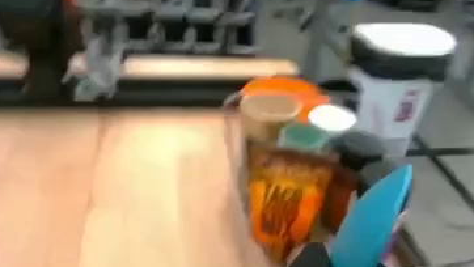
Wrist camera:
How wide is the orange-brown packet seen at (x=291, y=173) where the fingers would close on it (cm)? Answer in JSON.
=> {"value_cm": 5.9}
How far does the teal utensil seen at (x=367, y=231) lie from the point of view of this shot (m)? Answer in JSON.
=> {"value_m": 0.087}
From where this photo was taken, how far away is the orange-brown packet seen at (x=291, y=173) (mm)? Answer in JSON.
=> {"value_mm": 342}
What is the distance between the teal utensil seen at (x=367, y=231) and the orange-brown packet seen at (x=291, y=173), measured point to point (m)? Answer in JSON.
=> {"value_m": 0.256}
